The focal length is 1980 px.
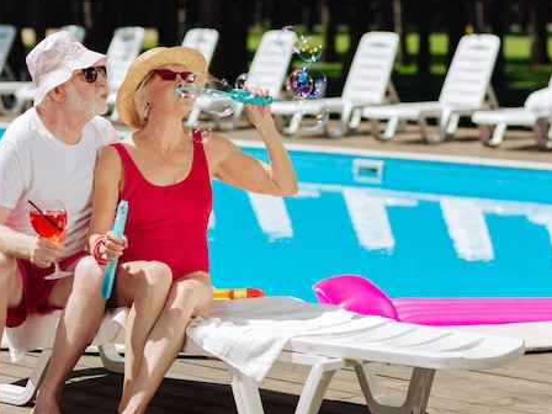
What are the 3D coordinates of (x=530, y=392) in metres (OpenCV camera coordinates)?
(0.85, 0.62, 6.65)

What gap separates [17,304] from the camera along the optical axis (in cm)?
613

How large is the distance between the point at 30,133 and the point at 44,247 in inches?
24.1

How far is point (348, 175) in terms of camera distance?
16.8m

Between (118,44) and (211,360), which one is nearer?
(211,360)

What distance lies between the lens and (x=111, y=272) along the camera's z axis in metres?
5.73

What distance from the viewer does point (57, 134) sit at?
6.21 meters

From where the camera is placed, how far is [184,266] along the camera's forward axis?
610cm

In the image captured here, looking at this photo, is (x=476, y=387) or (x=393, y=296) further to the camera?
(x=393, y=296)

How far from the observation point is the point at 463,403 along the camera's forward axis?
6.47m

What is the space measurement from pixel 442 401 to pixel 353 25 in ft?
95.2

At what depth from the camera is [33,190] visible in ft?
20.2

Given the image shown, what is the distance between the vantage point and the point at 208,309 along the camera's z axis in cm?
598

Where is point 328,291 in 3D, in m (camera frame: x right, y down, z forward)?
(0.22, 0.35, 8.25)

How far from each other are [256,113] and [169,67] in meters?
0.36

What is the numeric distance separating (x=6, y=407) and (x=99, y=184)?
822 millimetres

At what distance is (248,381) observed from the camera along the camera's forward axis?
5695mm

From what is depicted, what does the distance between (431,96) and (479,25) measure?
9.69m

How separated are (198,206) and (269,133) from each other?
1.14 ft

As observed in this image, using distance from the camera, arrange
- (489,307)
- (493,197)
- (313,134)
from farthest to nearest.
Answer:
1. (313,134)
2. (493,197)
3. (489,307)

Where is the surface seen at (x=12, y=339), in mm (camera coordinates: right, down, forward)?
(-840, 423, 6301)

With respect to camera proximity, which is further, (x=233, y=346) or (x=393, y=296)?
(x=393, y=296)

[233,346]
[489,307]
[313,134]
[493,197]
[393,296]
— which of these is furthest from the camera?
[313,134]
